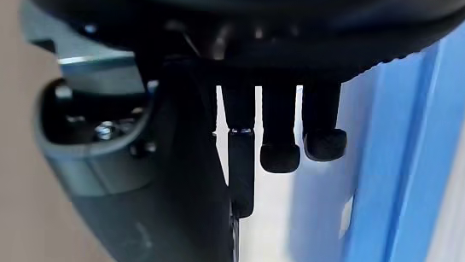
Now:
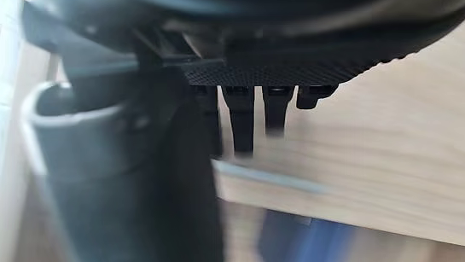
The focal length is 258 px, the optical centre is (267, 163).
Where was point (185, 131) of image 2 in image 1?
on the gripper
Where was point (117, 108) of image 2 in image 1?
on the gripper
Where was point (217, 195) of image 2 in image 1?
on the gripper
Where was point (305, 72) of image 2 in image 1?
on the gripper
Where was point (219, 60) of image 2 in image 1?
on the gripper
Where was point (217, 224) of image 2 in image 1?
on the gripper
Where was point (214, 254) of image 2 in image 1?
on the gripper
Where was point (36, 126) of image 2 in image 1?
on the gripper
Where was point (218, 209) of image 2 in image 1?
on the gripper
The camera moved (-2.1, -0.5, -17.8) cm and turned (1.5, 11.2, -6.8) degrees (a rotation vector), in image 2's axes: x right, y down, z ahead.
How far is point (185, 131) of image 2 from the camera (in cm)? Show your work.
In image 1: it moves with the camera, so can't triangulate
Depth ≈ 5.8 cm
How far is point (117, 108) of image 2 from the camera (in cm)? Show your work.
In image 1: it moves with the camera, so can't triangulate
Depth ≈ 4.6 cm
